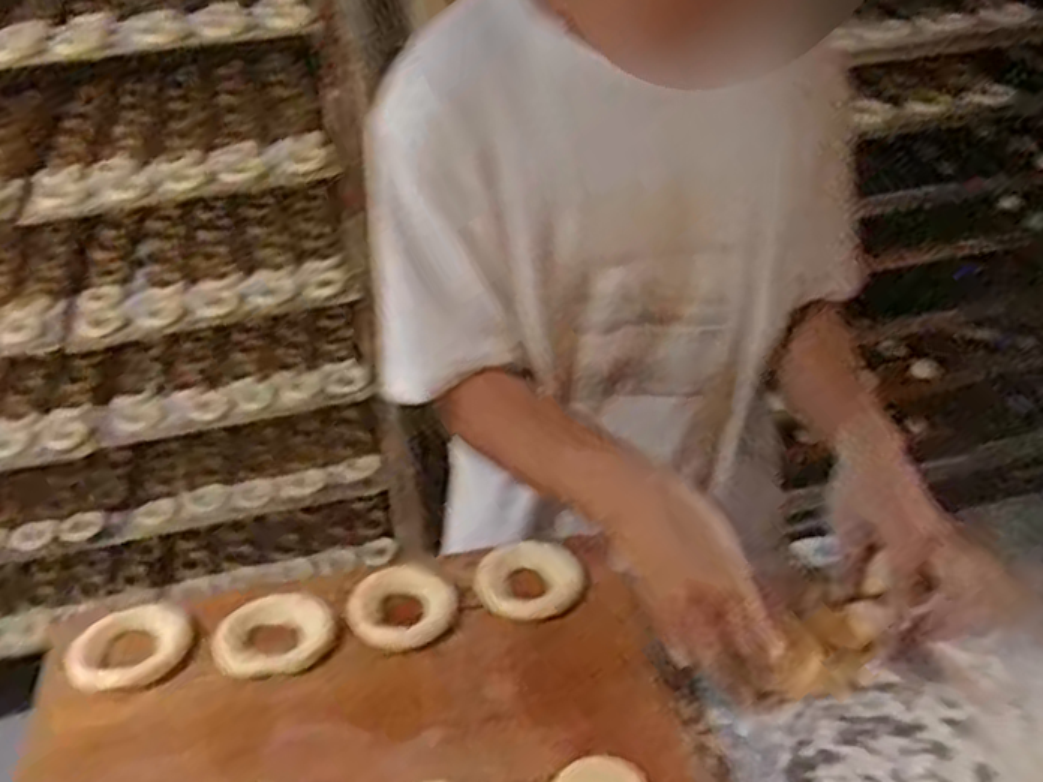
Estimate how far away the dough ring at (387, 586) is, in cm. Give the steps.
Edge pixels: (345, 606), (459, 606)
True size ~ 8.5 cm
Size in the image = 459 - 345 = 114 px
Focal length ~ 1010 px
Distance from the camera = focal length * true size / size in the image = 1010 * 8.5 / 114 = 75.3 cm
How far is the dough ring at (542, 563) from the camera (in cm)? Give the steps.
Edge pixels: (472, 581), (586, 580)
True size ~ 8.8 cm
Size in the image = sqrt((586 - 472)**2 + (581 - 580)**2) = 114 px
Distance from the camera = focal length * true size / size in the image = 1010 * 8.8 / 114 = 78.0 cm
